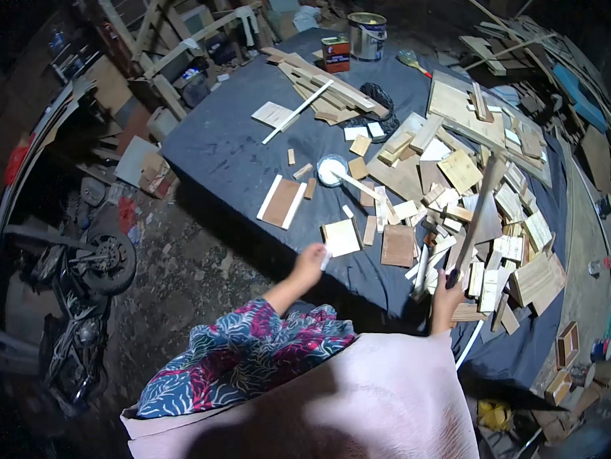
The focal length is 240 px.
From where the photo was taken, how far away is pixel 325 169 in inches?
27.35

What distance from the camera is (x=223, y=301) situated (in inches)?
55.44

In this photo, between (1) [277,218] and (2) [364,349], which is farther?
(1) [277,218]

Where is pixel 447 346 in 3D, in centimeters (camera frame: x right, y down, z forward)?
(27.5, 23.0, 35.6)

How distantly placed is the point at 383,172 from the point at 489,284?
0.471 metres

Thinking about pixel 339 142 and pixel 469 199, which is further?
pixel 339 142

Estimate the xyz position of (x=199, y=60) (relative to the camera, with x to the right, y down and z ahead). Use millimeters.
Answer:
(-1137, -1762, 1799)

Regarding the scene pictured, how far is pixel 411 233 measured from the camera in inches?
23.77

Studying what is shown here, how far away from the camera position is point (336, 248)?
24.93 inches

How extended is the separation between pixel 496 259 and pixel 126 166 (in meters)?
2.726

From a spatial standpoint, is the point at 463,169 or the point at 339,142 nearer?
the point at 463,169

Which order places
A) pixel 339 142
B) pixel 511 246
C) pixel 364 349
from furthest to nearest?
pixel 339 142 > pixel 511 246 > pixel 364 349

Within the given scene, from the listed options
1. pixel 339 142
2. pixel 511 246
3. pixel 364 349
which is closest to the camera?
pixel 364 349

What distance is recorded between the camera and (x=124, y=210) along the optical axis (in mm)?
1784

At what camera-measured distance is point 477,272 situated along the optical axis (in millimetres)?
527

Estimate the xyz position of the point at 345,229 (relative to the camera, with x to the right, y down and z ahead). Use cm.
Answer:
(11.2, 0.0, 65.2)

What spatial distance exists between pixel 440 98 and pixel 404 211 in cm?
57.1

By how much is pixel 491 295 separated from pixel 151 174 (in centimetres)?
241.5

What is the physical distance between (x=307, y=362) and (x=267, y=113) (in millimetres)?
872

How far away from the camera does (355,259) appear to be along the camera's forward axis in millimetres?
630

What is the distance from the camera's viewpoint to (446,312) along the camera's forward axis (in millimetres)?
384

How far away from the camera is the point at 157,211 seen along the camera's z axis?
173.9cm

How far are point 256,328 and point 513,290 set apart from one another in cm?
72.1
